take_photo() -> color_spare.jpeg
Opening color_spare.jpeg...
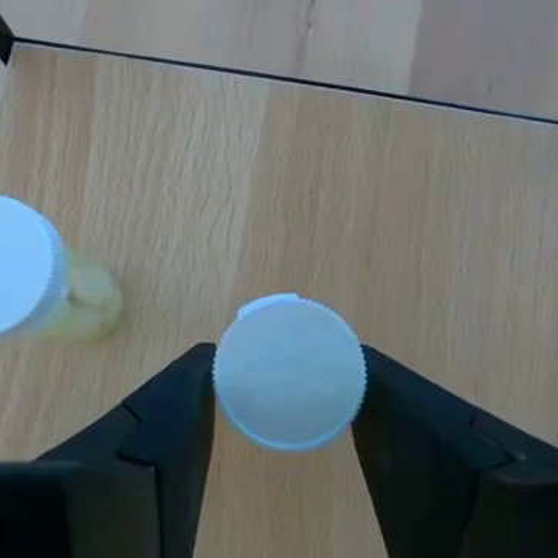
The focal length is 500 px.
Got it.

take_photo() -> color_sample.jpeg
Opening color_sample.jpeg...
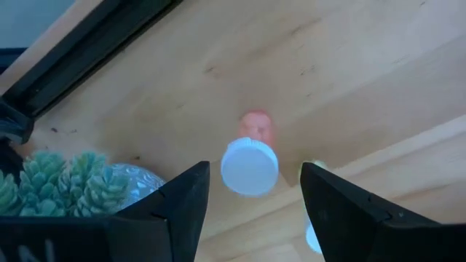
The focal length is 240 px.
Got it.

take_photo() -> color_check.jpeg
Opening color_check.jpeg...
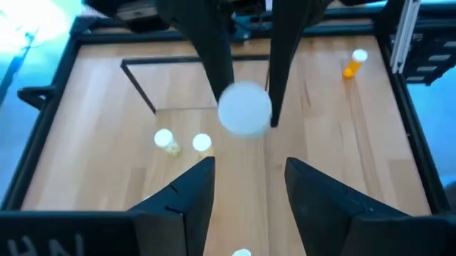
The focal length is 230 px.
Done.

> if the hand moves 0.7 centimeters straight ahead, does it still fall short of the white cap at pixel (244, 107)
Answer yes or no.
yes
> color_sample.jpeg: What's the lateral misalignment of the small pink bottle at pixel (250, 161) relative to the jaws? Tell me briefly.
0.4 centimeters to the left, roughly.
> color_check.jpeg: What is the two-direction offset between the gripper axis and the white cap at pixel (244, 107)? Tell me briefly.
Shift 0.3 centimeters to the left and 2.6 centimeters up.
